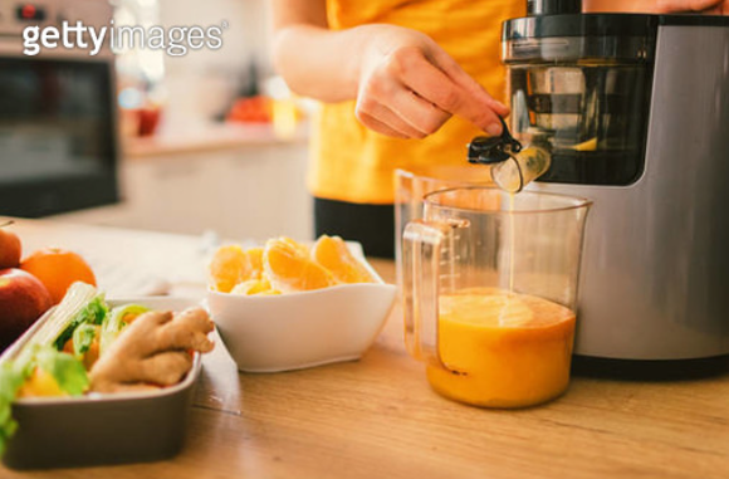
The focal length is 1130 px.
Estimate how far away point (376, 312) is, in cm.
94.9
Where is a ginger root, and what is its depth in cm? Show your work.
Location: (152, 351)
Opposite edges: (91, 385), (211, 321)
Span in pixels = √((211 - 91)² + (385 - 321)²) = 136 px
True span ≈ 9.6 cm
Depth = focal length · true span / span in pixels = 1130 · 9.6 / 136 = 79.8 cm
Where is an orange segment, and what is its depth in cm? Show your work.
Location: (293, 267)
Opposite edges: (264, 250), (329, 286)
Span in pixels = √((329 - 264)² + (286 - 250)²) = 74 px
True span ≈ 6.1 cm
Depth = focal length · true span / span in pixels = 1130 · 6.1 / 74 = 93.1 cm
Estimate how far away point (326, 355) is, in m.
0.951
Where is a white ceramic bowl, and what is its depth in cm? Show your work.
Location: (301, 326)
Opposite edges: (220, 336), (389, 313)
Span in pixels = √((389 - 220)² + (336 - 313)²) = 171 px
True span ≈ 14.0 cm
Depth = focal length · true span / span in pixels = 1130 · 14.0 / 171 = 92.5 cm
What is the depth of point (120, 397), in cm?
76.4
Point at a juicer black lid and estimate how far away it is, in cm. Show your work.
Location: (581, 25)
Opposite edges: (503, 28), (657, 24)
Span in pixels = √((657 - 503)² + (28 - 24)²) = 154 px
True span ≈ 12.1 cm
Depth = focal length · true span / span in pixels = 1130 · 12.1 / 154 = 88.8 cm
